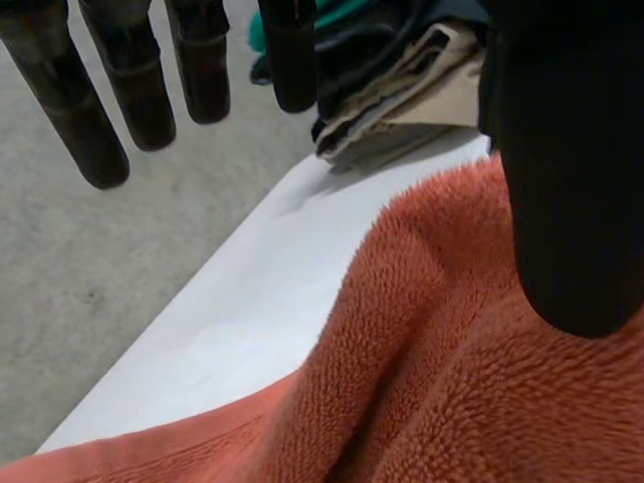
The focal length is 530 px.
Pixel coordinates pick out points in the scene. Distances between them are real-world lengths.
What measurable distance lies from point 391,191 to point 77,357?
15.85 inches

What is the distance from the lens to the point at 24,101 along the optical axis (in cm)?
62.1

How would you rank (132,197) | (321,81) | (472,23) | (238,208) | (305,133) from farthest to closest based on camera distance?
(305,133) → (238,208) → (132,197) → (321,81) → (472,23)

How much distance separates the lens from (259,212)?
2.567 ft

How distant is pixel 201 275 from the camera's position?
697 millimetres

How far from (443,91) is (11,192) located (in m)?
0.478

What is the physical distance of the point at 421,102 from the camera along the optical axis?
480mm

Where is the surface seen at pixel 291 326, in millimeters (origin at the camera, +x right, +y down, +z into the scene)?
(-23, 64, 389)

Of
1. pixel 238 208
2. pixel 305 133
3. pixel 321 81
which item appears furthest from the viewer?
pixel 305 133

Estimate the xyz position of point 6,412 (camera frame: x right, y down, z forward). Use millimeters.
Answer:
(-332, 179, 525)

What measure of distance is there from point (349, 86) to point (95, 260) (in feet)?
1.205

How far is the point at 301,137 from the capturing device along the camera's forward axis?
0.962 meters

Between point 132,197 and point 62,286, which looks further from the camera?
point 132,197

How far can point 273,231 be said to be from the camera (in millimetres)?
648

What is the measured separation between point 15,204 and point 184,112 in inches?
11.47

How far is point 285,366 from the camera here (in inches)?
13.56

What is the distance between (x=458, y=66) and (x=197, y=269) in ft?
1.448

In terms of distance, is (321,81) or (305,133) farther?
(305,133)

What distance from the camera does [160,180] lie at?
0.730 meters

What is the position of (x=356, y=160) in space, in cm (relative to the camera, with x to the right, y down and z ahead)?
(3.9, -9.3, 61.4)

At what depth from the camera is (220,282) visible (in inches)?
23.84

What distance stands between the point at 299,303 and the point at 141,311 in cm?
32.9
